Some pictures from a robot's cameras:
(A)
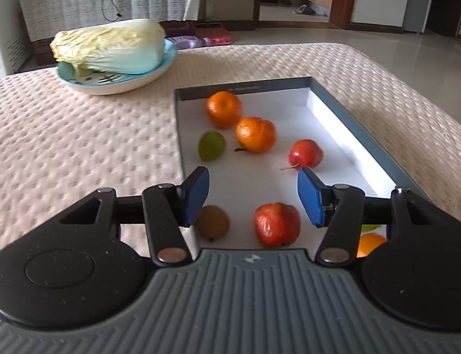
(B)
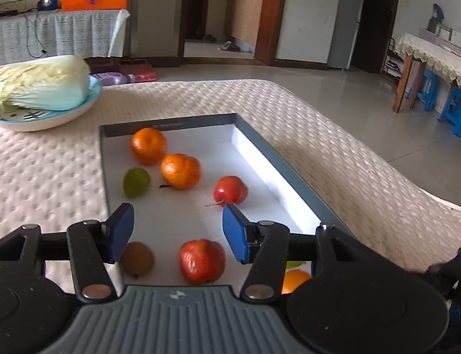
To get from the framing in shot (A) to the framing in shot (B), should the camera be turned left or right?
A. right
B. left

A

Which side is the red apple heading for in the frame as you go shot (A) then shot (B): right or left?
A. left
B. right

A

